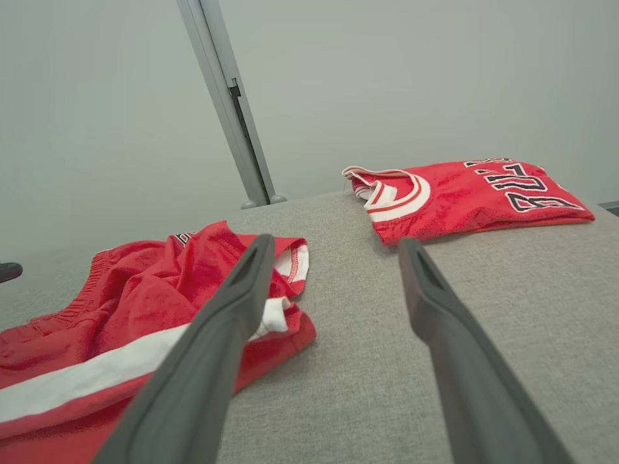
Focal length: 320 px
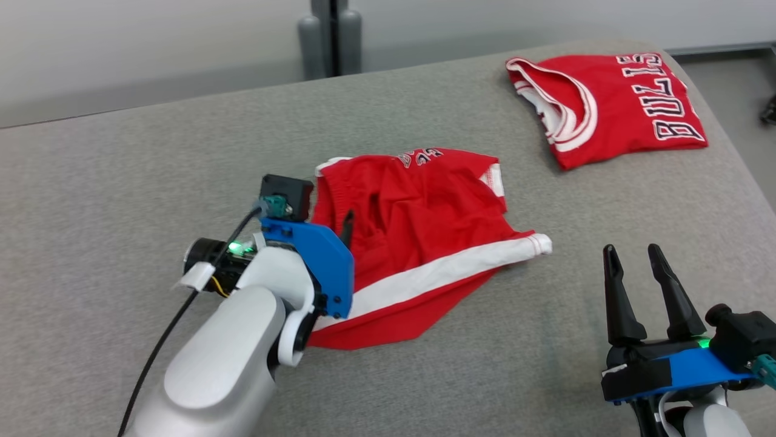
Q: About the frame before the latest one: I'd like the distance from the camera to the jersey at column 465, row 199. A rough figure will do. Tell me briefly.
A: Roughly 297 mm.
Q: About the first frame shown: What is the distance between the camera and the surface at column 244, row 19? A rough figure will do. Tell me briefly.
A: That's 558 mm.
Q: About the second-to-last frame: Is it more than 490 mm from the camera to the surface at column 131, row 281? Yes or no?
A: No.
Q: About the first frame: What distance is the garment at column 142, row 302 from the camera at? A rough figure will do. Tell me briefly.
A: Depth: 237 mm.
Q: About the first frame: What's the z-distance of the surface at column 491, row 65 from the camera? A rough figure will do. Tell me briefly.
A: About 576 mm from the camera.
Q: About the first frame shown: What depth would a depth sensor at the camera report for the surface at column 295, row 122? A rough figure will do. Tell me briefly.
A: Estimated at 652 mm.
